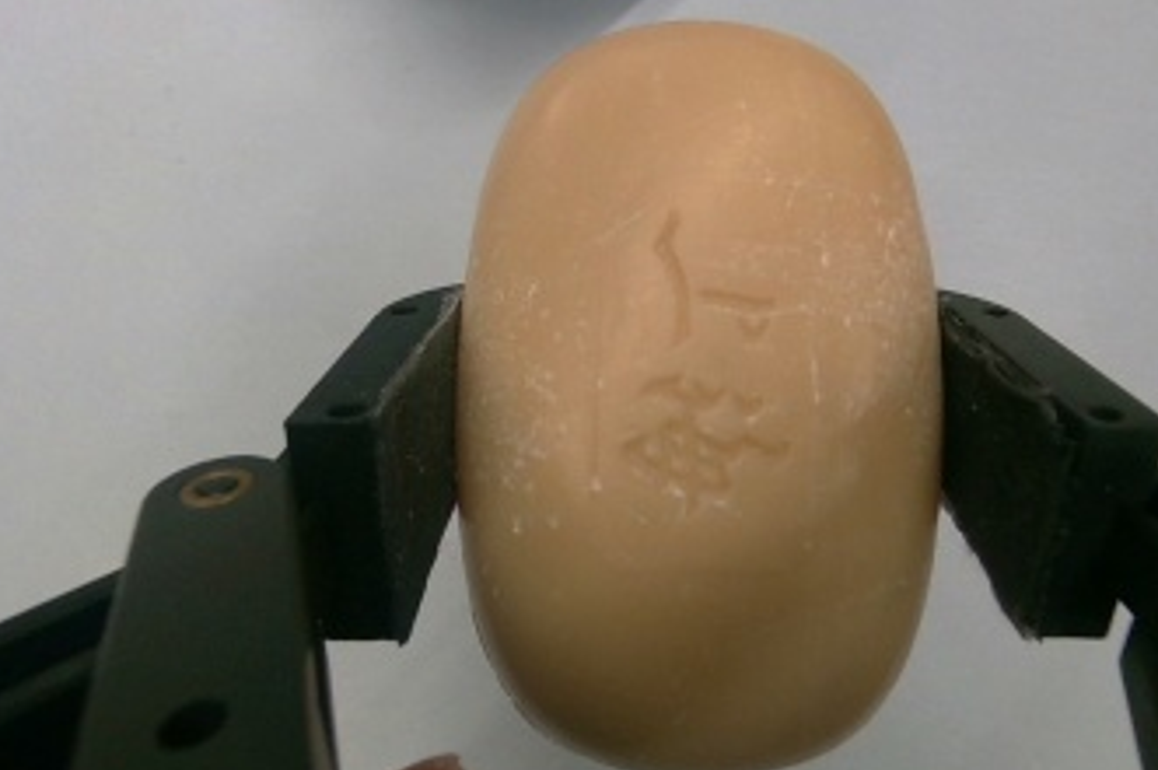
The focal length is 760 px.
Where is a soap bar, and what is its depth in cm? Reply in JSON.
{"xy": [701, 383], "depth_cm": 7.9}
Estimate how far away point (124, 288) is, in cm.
19.2
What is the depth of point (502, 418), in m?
0.085
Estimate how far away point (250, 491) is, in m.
0.071
